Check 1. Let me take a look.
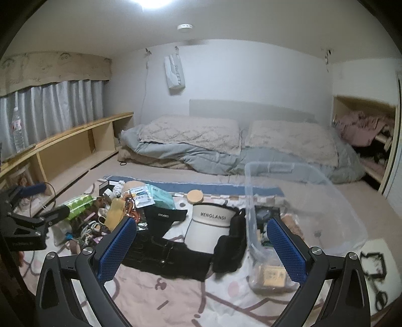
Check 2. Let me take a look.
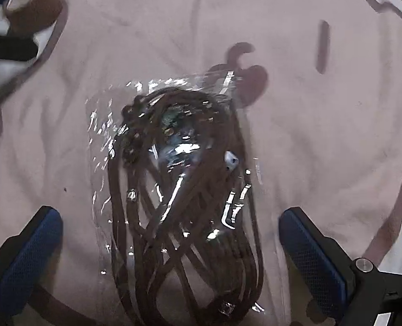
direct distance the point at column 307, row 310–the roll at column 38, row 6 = 230 millimetres
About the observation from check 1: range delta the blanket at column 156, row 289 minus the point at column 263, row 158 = -564 millimetres
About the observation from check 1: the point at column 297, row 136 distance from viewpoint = 885 millimetres
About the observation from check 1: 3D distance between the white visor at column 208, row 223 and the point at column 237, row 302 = 256 millimetres
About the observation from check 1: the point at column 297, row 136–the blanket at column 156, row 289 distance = 1097 millimetres
